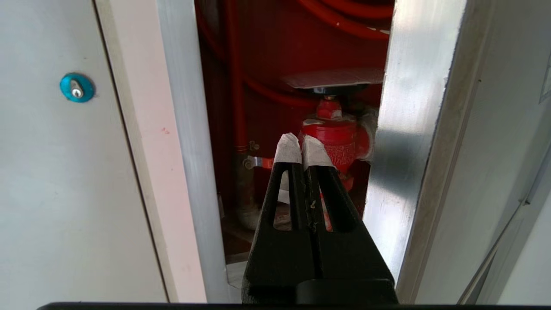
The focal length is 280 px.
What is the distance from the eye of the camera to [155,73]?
483 mm

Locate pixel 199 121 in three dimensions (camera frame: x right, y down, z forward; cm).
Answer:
(-9.2, -4.3, 34.0)

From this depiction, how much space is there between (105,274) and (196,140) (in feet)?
1.682

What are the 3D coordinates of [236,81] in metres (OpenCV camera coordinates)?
(-0.060, -0.115, 0.427)

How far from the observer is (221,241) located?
42.4 cm

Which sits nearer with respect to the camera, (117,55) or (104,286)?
(117,55)

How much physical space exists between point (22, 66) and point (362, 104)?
59.9 cm

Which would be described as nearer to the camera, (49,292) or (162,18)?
(162,18)

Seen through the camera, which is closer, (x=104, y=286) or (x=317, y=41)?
(x=317, y=41)

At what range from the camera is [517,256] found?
0.645 meters

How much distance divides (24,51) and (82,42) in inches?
3.42

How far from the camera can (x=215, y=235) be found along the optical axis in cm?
41.6

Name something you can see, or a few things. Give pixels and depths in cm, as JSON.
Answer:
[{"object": "red valve", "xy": [337, 137], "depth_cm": 45.9}, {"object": "inspection card", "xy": [334, 79], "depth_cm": 44.2}]

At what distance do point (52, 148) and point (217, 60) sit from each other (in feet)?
1.161

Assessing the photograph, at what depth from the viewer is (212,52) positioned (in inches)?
17.98

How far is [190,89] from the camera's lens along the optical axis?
1.063ft

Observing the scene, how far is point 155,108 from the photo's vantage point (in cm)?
50.5

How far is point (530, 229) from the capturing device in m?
0.612
